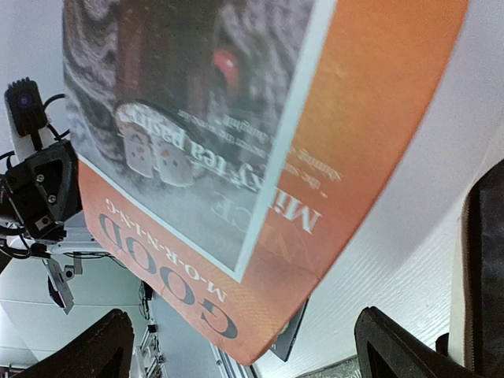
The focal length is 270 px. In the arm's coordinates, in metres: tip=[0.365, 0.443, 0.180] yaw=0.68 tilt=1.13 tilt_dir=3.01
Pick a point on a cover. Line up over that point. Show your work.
Cover: at (244, 129)
Spot straight below the gripper: (421, 277)
Error right in the image ~ 0.016 m (as if seen from straight overhead; perspective puts the point's pixel left of the landing spot)
Error up in the image ~ 0.068 m
Image right, in the arm's axes = (cos(yaw), sin(yaw)) = (cos(0.68), sin(0.68)) = (0.778, 0.629)
Image up, in the arm's axes = (-sin(yaw), cos(yaw)) = (-0.629, 0.778)
Move = error right * image right + error up * image up = 0.016 * (0.778, 0.629) + 0.068 * (-0.629, 0.778) = (-0.030, 0.063) m
New position = tip + move = (0.365, 0.443) + (-0.030, 0.063) = (0.335, 0.506) m
Length of the move = sqrt((-0.030)**2 + 0.063**2) = 0.070 m
Lined up before moving (within 0.02 m)? 0.070 >= 0.02, so no
